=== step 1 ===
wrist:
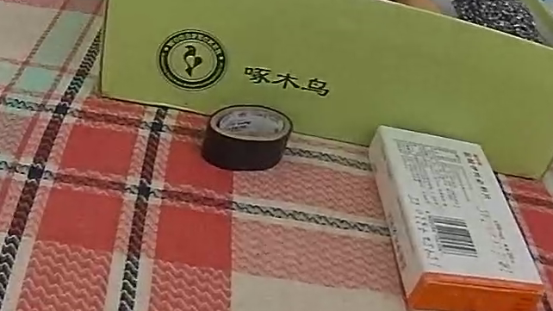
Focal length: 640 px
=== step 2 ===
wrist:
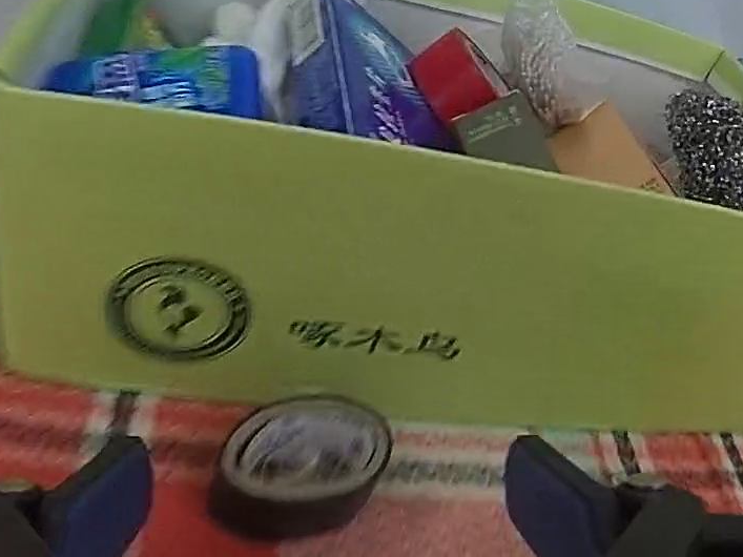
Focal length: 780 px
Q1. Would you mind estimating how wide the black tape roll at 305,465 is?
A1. In reality, the black tape roll at 305,465 is 3.9 cm wide.

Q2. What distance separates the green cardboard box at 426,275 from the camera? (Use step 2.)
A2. Looking through the camera, the green cardboard box at 426,275 is about 18.3 cm away.

